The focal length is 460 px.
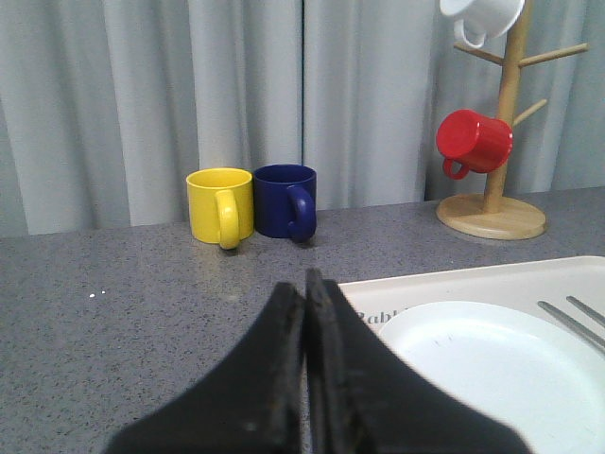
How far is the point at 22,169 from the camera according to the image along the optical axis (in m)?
0.628

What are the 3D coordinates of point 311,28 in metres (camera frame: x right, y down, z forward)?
(0.011, -0.238, 0.626)

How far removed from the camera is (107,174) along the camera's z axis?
68.6 cm

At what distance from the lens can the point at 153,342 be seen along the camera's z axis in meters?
0.430

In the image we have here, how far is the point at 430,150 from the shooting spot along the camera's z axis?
74.0cm

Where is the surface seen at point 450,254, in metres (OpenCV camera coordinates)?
(0.185, 0.062, 0.586)

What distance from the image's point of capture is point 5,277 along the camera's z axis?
547mm

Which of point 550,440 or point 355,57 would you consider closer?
point 550,440

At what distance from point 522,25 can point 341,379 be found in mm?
625

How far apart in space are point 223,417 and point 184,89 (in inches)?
25.30

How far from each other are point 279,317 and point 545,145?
79.5 cm

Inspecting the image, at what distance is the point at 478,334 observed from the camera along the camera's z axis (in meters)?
0.426

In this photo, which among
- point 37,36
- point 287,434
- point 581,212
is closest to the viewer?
point 287,434

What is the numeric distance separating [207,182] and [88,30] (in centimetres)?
25.0

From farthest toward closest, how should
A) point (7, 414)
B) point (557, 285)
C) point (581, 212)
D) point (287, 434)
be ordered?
point (581, 212) → point (557, 285) → point (7, 414) → point (287, 434)

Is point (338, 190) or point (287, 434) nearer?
point (287, 434)

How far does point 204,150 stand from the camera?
0.668m

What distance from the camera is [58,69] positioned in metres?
0.612

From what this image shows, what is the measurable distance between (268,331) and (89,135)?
656mm

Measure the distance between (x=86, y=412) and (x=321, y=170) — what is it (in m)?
0.454

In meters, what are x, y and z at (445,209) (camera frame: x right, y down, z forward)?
(0.214, 0.005, 0.700)

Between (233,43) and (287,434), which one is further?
(233,43)

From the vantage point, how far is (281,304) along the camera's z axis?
0.106m
